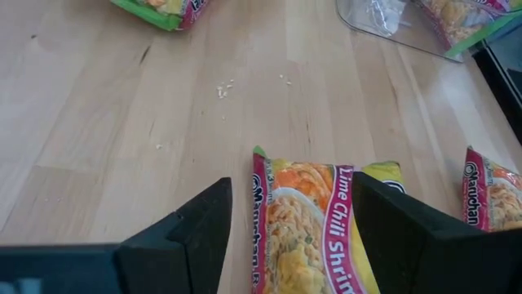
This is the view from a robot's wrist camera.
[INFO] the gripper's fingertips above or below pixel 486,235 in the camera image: above
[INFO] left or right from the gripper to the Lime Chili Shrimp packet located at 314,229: right
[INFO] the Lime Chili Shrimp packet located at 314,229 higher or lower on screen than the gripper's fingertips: lower
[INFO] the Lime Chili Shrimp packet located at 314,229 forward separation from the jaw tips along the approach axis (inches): 1.6
